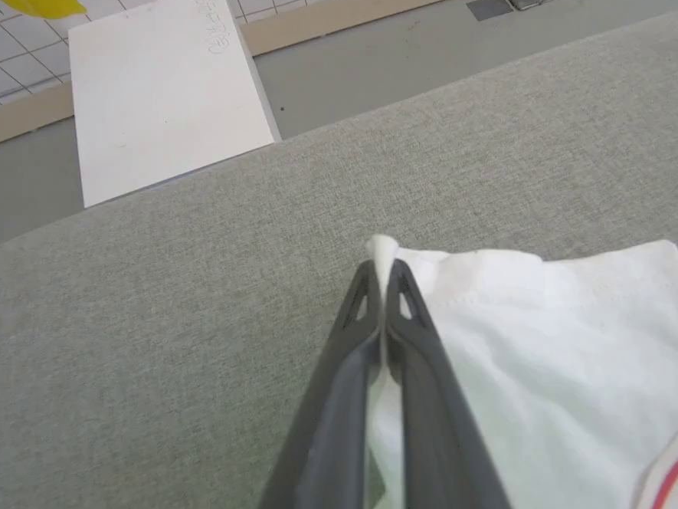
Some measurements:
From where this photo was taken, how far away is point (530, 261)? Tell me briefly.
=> The camera sees point (530, 261) at a depth of 13.7 cm.
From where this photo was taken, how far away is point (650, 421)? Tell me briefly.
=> The camera sees point (650, 421) at a depth of 11.3 cm.
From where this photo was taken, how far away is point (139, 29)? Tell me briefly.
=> The camera sees point (139, 29) at a depth of 48.7 cm.
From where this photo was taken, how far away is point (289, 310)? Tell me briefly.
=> The camera sees point (289, 310) at a depth of 14.7 cm.
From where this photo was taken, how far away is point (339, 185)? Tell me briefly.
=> The camera sees point (339, 185) at a depth of 16.4 cm.
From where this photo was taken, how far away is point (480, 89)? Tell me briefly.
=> The camera sees point (480, 89) at a depth of 17.5 cm.
